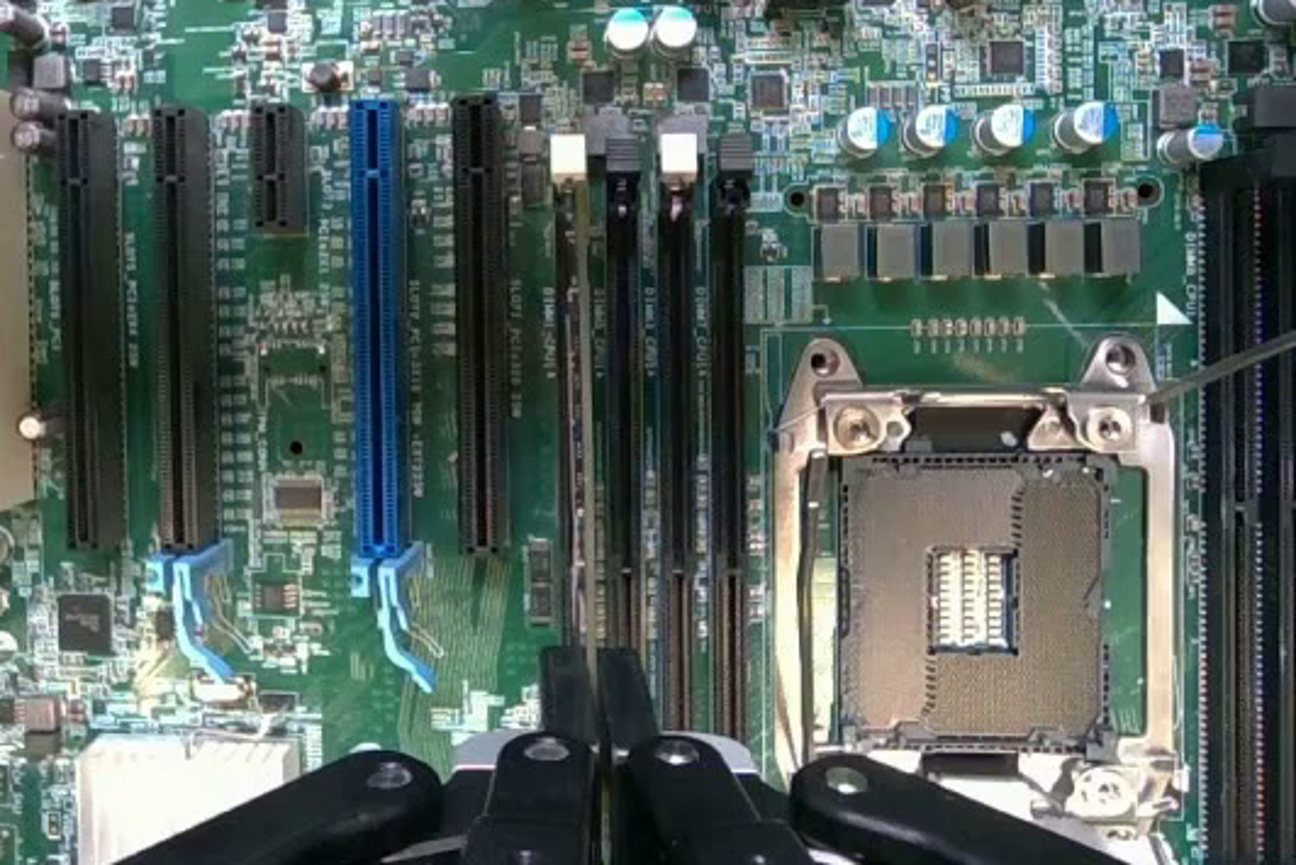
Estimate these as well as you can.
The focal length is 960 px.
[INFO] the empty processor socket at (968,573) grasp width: 49 mm
